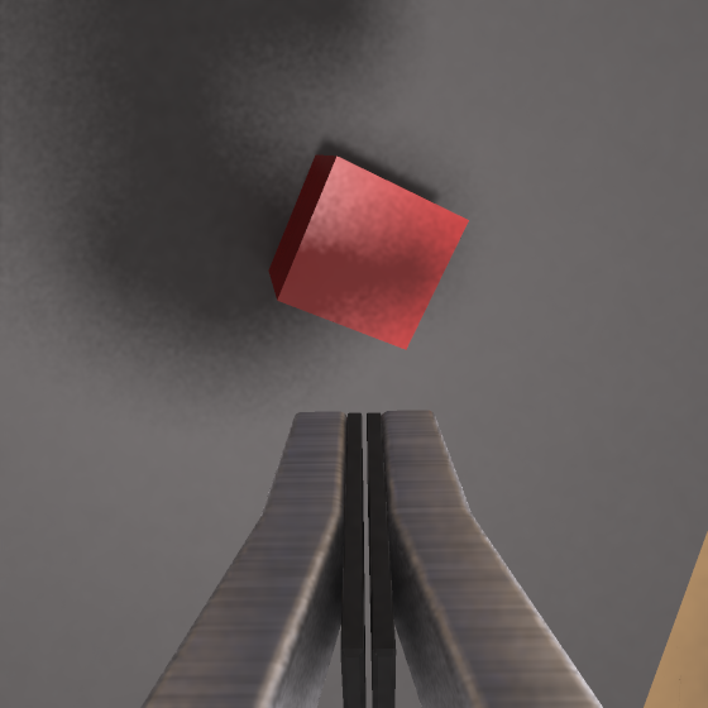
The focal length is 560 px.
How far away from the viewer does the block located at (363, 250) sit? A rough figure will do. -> It's 19 centimetres away.
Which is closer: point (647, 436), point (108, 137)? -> Point (108, 137) sits closer.
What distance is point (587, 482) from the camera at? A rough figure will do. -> It's about 31 centimetres away.
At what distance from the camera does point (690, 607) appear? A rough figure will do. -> Depth: 68 centimetres.
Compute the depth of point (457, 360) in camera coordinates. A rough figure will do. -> About 27 centimetres from the camera.
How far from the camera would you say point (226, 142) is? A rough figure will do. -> That's 22 centimetres.
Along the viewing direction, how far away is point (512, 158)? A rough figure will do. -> The camera is 24 centimetres from point (512, 158).
